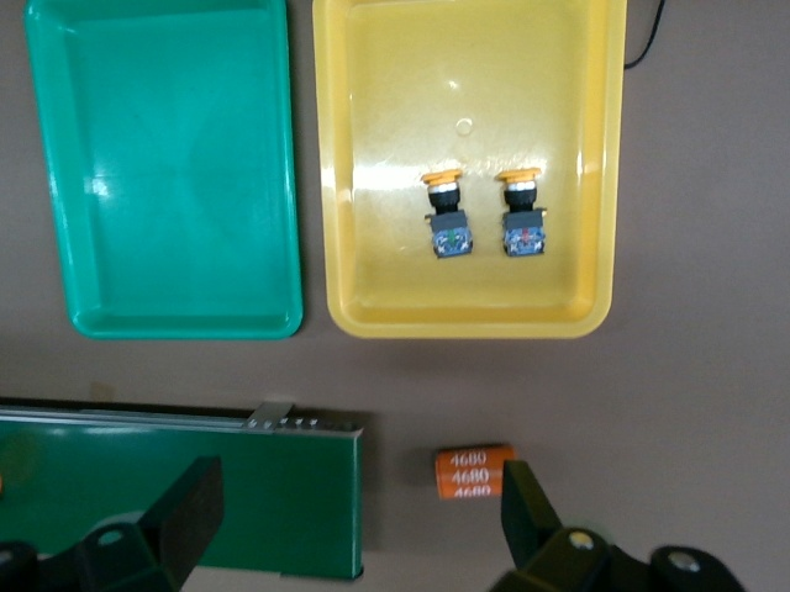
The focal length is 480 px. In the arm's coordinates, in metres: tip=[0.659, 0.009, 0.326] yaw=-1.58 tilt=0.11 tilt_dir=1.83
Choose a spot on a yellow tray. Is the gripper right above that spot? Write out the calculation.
Yellow tray: at (482, 86)
Spot straight below the gripper: (417, 311)
Gap right in the picture ≈ 0.060 m
Gap up in the picture ≈ 0.211 m
Picture right, in the arm's axes = (cos(yaw), sin(yaw)) = (cos(-1.58), sin(-1.58)) = (-0.009, -1.000)
Picture up, in the arm's axes = (-sin(yaw), cos(yaw)) = (1.000, -0.009)
Move = gap right × picture right + gap up × picture up = 0.060 × (-0.009, -1.000) + 0.211 × (1.000, -0.009) = (0.210, -0.062) m
Goal = tip + move = (0.659, 0.009) + (0.210, -0.062) = (0.869, -0.053) m
Distance to move = √(0.210² + (-0.062)²) = 0.219 m
Lined up (within 0.02 m)? 0.219 ≥ 0.02, so no
